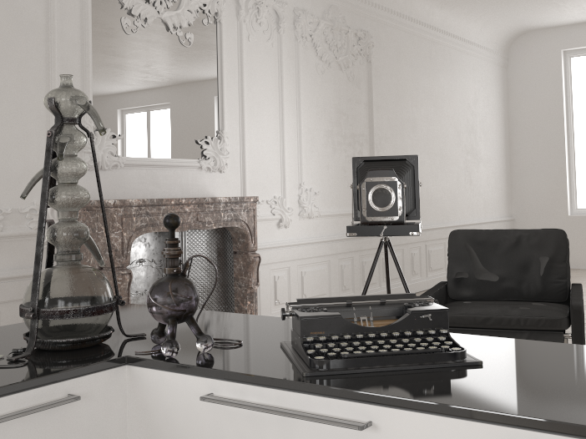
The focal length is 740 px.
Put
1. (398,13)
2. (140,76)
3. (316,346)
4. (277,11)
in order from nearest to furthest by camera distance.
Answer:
(316,346) → (140,76) → (277,11) → (398,13)

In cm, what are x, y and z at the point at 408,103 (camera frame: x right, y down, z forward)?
(145, -145, 915)

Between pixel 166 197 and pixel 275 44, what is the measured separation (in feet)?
6.69

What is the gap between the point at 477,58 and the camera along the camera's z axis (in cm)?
1099

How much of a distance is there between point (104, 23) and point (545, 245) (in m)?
3.49

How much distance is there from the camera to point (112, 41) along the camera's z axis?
5.34m

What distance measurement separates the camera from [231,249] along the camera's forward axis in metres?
5.99

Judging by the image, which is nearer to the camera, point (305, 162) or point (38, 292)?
point (38, 292)

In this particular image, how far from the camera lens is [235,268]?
5970 millimetres

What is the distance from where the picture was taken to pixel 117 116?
539 centimetres

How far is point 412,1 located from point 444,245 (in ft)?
10.7

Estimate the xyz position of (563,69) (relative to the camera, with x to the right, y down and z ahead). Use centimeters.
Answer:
(429, -238, 1154)

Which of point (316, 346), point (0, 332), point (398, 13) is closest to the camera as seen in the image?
point (316, 346)

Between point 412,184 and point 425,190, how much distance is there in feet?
13.1

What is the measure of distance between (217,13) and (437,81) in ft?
14.6

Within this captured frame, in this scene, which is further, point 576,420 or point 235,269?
point 235,269

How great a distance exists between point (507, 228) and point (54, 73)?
8.61 m

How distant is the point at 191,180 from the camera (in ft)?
19.8

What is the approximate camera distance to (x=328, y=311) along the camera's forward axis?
168 centimetres

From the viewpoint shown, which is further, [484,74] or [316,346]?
[484,74]

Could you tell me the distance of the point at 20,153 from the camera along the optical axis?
475cm

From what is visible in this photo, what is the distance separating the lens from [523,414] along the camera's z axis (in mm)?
1150

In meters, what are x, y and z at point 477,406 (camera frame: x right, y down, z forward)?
(0.29, 0.30, 1.20)
